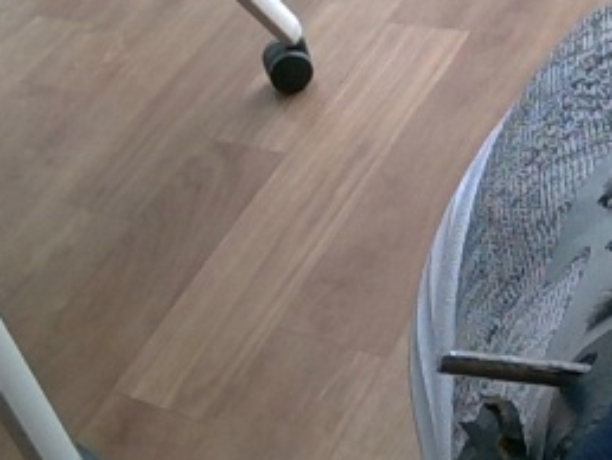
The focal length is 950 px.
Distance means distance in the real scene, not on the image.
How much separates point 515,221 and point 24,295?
868mm

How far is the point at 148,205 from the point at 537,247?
877mm

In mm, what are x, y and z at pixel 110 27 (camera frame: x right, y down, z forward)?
(-261, -275, 1330)

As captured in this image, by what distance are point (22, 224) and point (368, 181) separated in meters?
0.391

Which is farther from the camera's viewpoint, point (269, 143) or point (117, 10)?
point (117, 10)

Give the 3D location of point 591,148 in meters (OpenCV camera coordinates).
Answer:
(0.055, -0.016, 0.176)

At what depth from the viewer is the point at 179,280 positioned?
36.13 inches

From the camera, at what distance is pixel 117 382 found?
85.6 centimetres

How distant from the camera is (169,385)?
83.2 centimetres

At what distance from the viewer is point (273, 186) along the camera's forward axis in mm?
966

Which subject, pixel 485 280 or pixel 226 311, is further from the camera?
pixel 226 311

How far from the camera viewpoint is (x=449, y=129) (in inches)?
36.72

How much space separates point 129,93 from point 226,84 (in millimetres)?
132

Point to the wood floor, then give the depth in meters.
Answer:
[231,238], 0.933 meters

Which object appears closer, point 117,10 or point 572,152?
point 572,152

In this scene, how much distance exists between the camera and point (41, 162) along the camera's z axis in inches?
44.94

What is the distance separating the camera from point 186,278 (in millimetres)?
914

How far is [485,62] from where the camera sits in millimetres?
990
